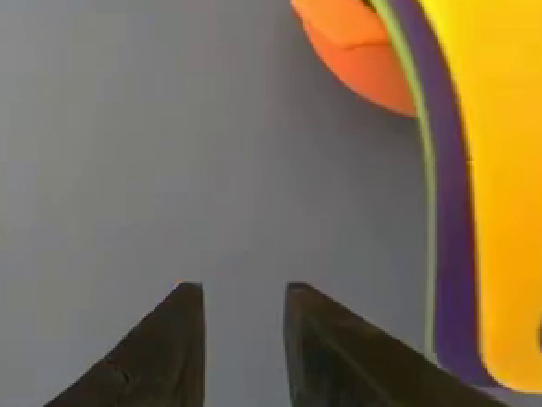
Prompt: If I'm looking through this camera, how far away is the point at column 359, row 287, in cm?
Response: 15.7 cm

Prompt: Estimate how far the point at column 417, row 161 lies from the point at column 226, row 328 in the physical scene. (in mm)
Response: 66 mm

